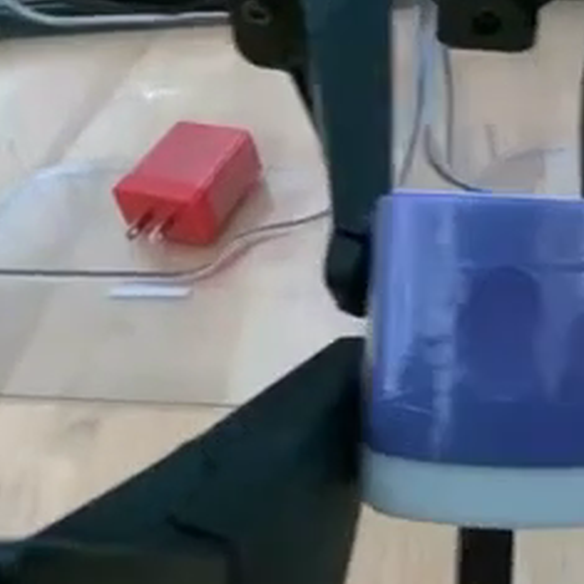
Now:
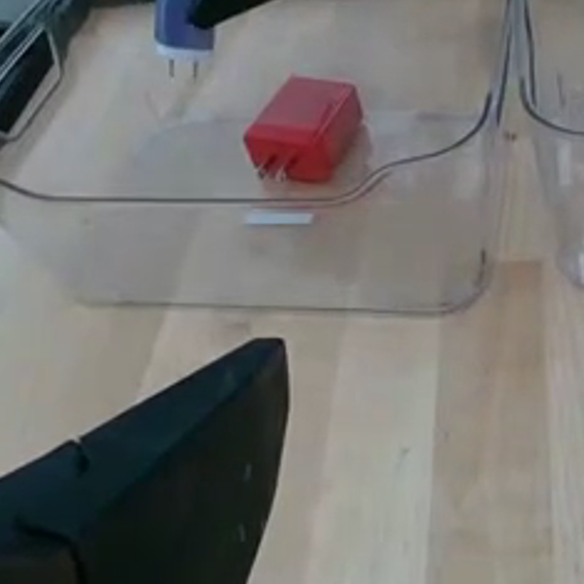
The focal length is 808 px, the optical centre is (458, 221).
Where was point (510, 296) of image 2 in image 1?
hidden
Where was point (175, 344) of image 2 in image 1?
[2, 445]
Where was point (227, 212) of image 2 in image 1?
[55, 286]
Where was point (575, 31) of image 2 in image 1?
[511, 77]
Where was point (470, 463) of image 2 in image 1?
out of view
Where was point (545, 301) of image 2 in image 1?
hidden
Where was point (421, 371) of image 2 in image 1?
hidden
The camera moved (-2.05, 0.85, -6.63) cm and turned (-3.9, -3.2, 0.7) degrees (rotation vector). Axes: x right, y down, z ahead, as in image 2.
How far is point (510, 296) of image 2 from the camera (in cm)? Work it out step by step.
In image 1: hidden, so can't triangulate
Depth ≈ 38.4 cm
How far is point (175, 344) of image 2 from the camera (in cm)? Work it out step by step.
In image 1: (2, 445)
Lens distortion: too large to triangulate
Depth ≈ 39.3 cm
